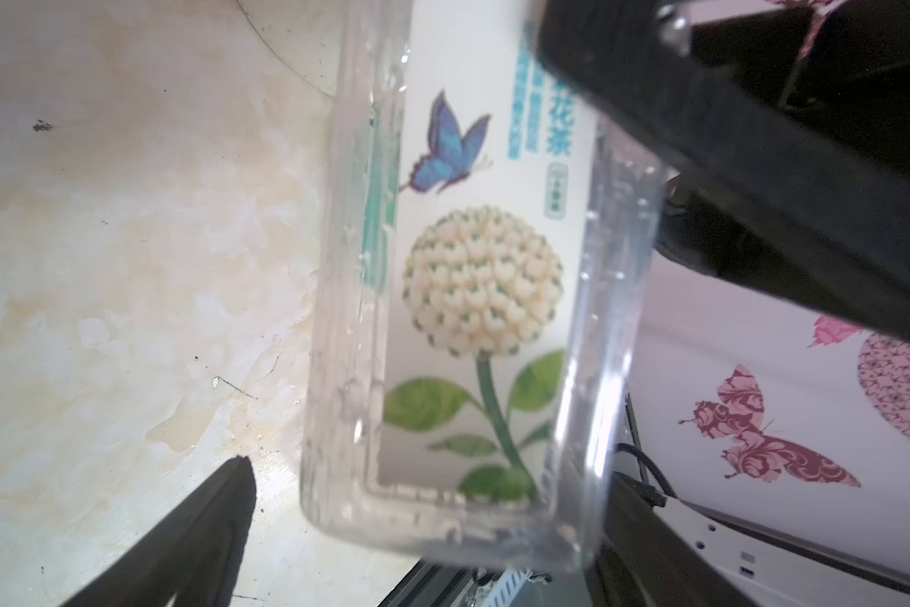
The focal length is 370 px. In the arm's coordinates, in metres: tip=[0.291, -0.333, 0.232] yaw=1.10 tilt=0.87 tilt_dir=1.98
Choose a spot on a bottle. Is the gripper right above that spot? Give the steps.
Bottle: pixel (495, 201)
Going straight down, the gripper lands at: (222, 387)
Error right in the image ~ -0.017 m, after correcting for the viewing angle (in raw pixels, the point is right of the landing spot)
Error up in the image ~ 0.054 m
Image right, in the arm's axes = (cos(yaw), sin(yaw)) = (cos(1.10), sin(1.10)) = (0.454, 0.891)
Image up, in the arm's axes = (-sin(yaw), cos(yaw)) = (-0.891, 0.454)
Move = error right * image right + error up * image up = -0.017 * (0.454, 0.891) + 0.054 * (-0.891, 0.454) = (-0.056, 0.009) m
New position = tip + move = (0.291, -0.333) + (-0.056, 0.009) = (0.235, -0.324) m
Length of the move = sqrt((-0.056)**2 + 0.009**2) = 0.057 m
Lined up (within 0.02 m)? 0.057 >= 0.02, so no
